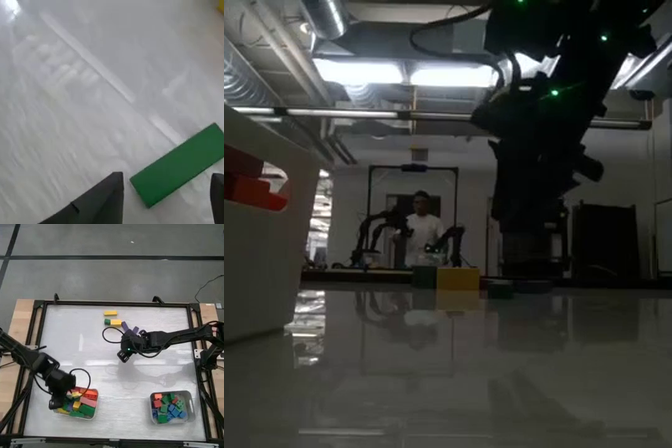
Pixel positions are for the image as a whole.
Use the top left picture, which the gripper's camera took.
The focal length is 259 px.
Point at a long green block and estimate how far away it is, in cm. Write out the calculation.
Pixel: (183, 173)
Edge pixels: (171, 150), (191, 178)
Span in pixels = sqrt((191 - 171)^2 + (178 - 150)^2) = 34 px
Physical span: about 2.4 cm
Distance = focal length * physical span / span in pixels = 259 * 2.4 / 34 = 18.3 cm
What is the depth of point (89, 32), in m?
0.225
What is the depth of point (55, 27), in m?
0.227
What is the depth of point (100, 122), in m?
0.206
